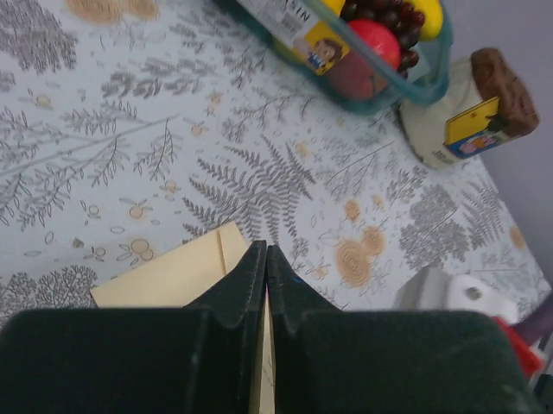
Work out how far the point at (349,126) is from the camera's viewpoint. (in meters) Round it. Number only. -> 0.39
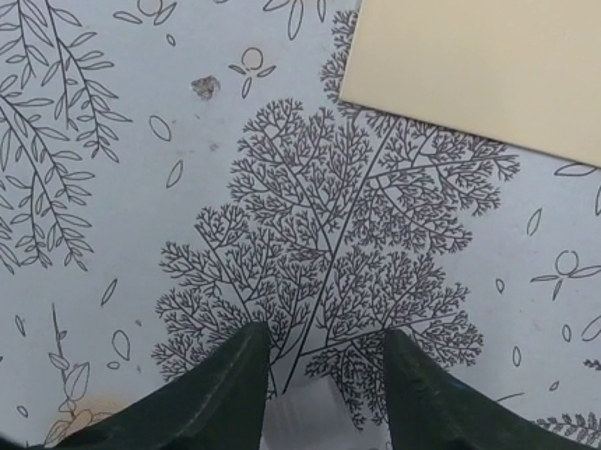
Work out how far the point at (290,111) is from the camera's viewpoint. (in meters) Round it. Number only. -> 0.14
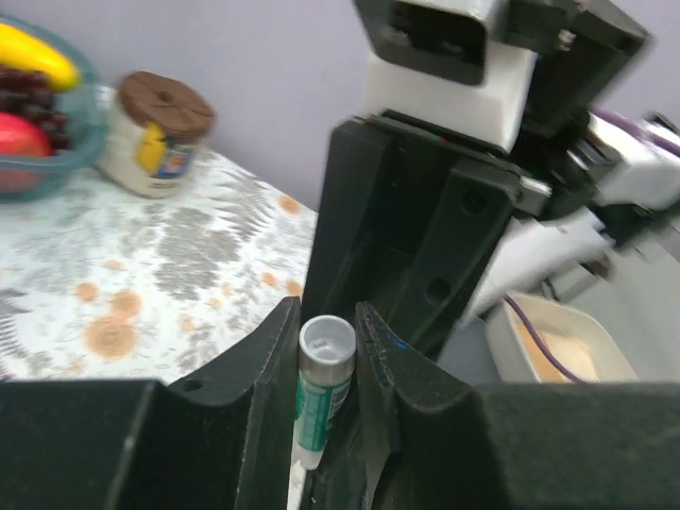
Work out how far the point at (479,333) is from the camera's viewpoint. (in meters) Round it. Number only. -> 0.76
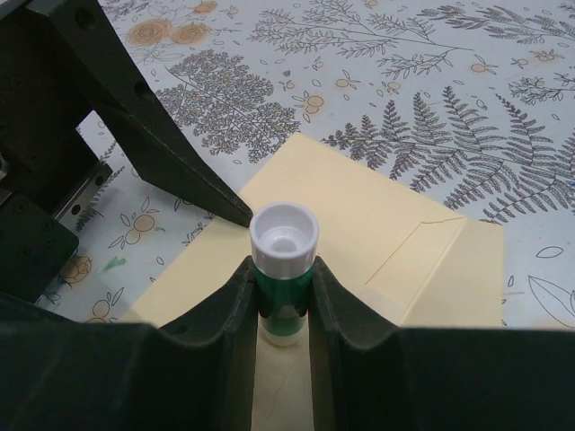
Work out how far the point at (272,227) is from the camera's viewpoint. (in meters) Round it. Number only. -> 0.10
